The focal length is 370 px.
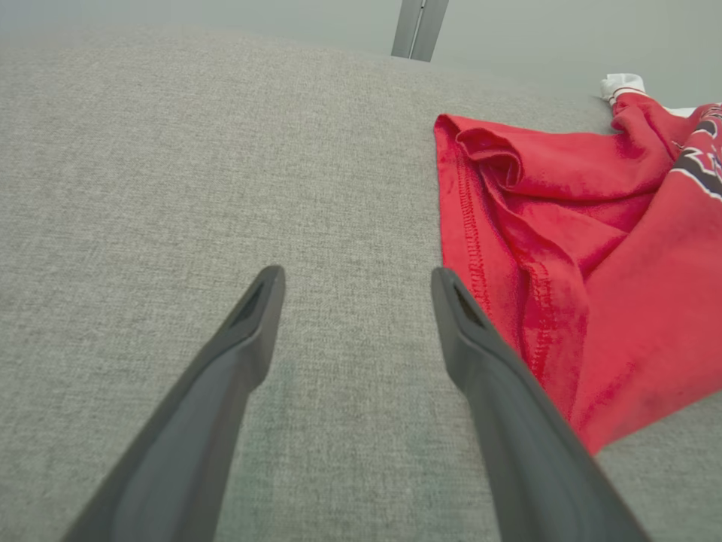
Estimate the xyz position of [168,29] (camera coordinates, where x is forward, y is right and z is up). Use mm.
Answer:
(300, -168, 211)

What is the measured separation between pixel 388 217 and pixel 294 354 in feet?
0.275

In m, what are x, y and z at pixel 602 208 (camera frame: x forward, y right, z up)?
(0.205, 0.134, 0.035)

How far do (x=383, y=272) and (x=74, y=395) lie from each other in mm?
120

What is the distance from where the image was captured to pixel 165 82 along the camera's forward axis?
0.761 feet

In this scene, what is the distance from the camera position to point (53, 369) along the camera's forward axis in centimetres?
11.6

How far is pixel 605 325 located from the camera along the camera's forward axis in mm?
153

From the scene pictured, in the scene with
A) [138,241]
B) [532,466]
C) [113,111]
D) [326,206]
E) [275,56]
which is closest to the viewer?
[532,466]

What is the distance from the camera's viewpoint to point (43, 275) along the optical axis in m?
0.134

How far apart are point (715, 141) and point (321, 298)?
0.266 metres

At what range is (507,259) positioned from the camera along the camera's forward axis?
6.64 inches

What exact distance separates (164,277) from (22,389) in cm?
5.7

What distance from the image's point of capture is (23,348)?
117mm

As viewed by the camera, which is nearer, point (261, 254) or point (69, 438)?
point (69, 438)

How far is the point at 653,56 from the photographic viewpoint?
0.626 meters

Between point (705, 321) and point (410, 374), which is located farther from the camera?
point (705, 321)

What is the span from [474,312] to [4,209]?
19.6 cm

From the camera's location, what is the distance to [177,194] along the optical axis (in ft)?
0.553

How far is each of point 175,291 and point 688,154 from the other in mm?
269

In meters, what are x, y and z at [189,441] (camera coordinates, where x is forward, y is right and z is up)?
(0.060, -0.029, -0.028)

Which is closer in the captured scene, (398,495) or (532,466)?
(532,466)

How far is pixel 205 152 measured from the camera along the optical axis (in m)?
0.190

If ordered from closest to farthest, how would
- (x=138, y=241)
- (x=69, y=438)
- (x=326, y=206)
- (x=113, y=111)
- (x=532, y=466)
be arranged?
(x=532, y=466) < (x=69, y=438) < (x=138, y=241) < (x=326, y=206) < (x=113, y=111)
